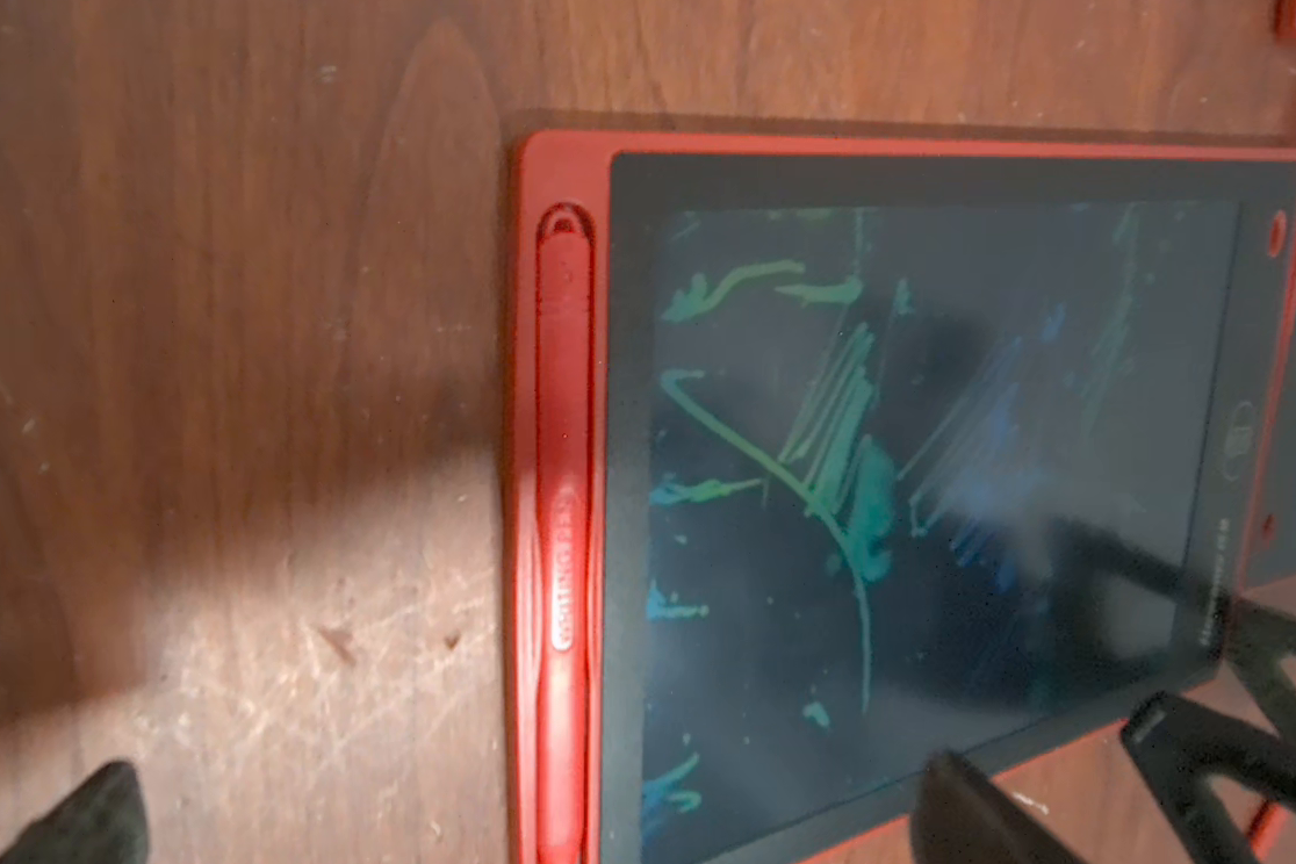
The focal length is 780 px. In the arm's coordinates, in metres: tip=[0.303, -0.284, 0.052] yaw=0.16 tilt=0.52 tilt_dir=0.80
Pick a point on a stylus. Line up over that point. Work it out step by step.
Stylus: pixel (561, 561)
Going straight down, the gripper lands at: (447, 631)
Gap right in the picture ≈ 0.020 m
Gap up in the picture ≈ 0.010 m
Picture right, in the arm's axes = (cos(yaw), sin(yaw)) = (cos(0.16), sin(0.16)) = (0.987, 0.159)
Picture up, in the arm's axes = (-sin(yaw), cos(yaw)) = (-0.159, 0.987)
Move = gap right × picture right + gap up × picture up = 0.020 × (0.987, 0.159) + 0.010 × (-0.159, 0.987) = (0.018, 0.013) m
Target = tip + move = (0.303, -0.284) + (0.018, 0.013) = (0.321, -0.271) m
Length of the move = √(0.018² + 0.013²) = 0.022 m
Already lined up (within 0.02 m)? 0.022 ≥ 0.02, so no
